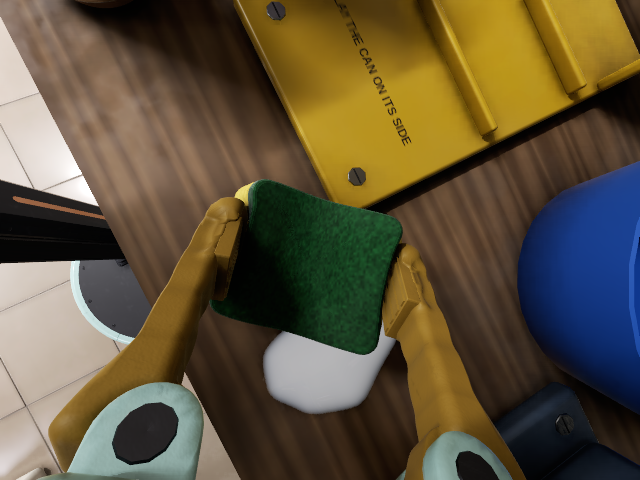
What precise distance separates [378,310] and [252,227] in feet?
0.219

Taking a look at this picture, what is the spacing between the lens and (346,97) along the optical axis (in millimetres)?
171

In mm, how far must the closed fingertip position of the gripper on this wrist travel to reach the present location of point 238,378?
93

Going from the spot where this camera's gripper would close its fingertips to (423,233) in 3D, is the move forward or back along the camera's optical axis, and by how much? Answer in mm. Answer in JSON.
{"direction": "forward", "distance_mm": 50}

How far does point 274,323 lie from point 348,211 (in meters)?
0.064

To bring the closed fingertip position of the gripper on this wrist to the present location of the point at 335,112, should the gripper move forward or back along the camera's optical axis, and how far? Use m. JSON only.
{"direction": "forward", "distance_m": 0.033}

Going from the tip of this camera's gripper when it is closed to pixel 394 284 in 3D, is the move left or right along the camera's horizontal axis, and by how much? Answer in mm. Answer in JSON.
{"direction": "right", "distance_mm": 34}

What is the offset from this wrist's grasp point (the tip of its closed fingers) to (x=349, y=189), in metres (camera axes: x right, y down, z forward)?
(0.020, -0.035, 0.032)

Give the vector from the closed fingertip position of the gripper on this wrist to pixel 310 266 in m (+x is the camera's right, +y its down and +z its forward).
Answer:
(-0.003, 0.009, -0.003)

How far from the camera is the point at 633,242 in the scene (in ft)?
0.414

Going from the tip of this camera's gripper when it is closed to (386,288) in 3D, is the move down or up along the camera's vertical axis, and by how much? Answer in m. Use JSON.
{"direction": "down", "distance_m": 0.018}

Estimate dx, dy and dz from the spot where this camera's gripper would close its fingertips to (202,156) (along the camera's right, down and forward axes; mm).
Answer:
(-68, -54, 29)

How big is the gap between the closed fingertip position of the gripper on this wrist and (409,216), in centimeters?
8.1

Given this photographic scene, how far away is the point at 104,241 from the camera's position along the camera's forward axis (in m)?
0.524

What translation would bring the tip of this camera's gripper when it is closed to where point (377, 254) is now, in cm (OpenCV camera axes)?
(2.8, 0.2, -1.0)

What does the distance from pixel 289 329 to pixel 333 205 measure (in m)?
0.063

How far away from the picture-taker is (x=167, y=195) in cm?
16.1

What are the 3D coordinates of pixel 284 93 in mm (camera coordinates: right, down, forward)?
(-21, -87, 165)

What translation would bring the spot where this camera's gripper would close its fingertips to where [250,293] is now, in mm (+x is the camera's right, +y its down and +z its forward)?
(-30, 20, -9)

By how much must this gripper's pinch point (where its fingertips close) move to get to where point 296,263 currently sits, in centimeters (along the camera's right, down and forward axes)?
(-0.9, 0.7, -0.3)
